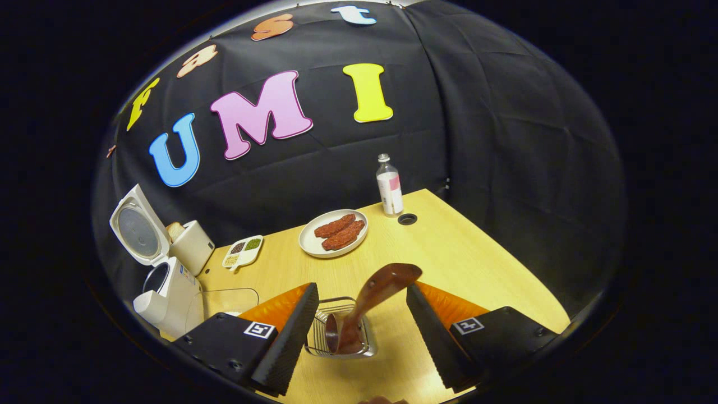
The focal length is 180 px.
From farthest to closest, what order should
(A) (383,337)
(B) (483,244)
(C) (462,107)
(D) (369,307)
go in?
1. (C) (462,107)
2. (B) (483,244)
3. (A) (383,337)
4. (D) (369,307)

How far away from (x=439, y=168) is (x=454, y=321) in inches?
31.95

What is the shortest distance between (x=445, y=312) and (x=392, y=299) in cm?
20.8

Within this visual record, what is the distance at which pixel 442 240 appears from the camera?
0.356 meters

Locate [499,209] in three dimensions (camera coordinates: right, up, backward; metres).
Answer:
(0.595, -0.012, -0.601)

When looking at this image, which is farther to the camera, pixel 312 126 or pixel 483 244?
pixel 312 126

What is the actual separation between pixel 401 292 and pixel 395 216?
0.865 feet

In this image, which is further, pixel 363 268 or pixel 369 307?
pixel 363 268

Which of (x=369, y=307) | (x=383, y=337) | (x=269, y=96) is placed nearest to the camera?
(x=369, y=307)

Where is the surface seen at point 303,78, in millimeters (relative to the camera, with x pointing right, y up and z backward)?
(-205, 518, -461)

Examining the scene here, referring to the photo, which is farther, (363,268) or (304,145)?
(304,145)

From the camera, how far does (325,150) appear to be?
0.605 metres

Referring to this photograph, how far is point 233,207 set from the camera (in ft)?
1.953

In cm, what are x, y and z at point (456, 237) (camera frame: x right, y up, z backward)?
(21.1, -7.8, -34.9)

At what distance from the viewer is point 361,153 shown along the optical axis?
646 mm

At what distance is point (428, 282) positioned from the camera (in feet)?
0.899

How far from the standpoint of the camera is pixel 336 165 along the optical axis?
0.642 m

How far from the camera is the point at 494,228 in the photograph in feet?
2.131

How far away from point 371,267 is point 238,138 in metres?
0.640

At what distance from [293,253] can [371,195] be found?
40.8 centimetres

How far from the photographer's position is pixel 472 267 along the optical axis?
0.266m

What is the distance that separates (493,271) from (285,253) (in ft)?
1.644

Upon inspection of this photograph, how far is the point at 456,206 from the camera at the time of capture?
82.9 centimetres
